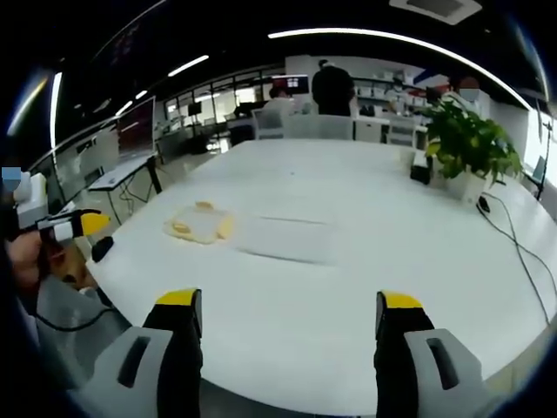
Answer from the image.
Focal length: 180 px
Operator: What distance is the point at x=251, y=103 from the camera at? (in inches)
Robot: approx. 176 in
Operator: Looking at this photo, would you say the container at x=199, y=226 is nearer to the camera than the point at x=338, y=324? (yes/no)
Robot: no
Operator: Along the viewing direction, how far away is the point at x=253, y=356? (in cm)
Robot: approx. 17 cm
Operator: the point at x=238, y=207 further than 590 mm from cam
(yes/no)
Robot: no
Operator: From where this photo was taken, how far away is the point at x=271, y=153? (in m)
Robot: approx. 0.85 m
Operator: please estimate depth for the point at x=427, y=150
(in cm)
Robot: approx. 42 cm
